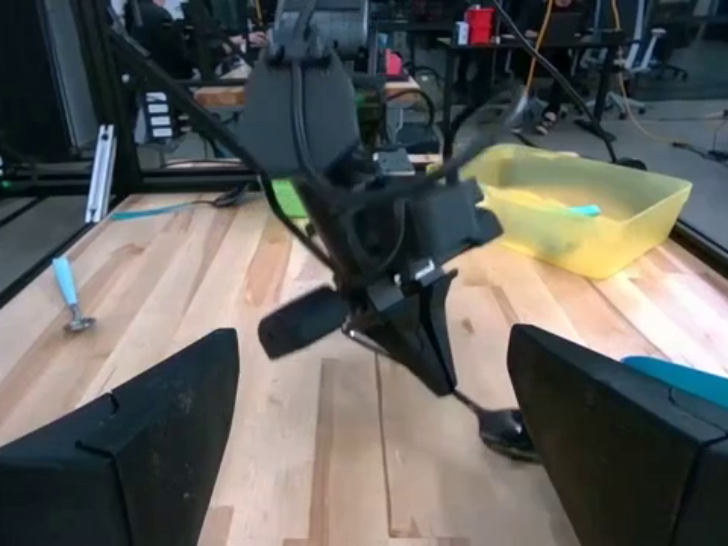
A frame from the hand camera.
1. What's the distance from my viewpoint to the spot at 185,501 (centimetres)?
Depth: 7.8 centimetres.
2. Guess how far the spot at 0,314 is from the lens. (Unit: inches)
It's 17.7 inches away.
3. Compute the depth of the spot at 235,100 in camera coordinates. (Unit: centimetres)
Close to 169.0 centimetres.
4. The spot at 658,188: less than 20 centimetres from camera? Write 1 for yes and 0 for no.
0
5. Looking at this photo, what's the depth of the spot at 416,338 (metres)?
Around 0.324 metres.
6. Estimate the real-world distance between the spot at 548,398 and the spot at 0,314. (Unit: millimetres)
approx 518 millimetres
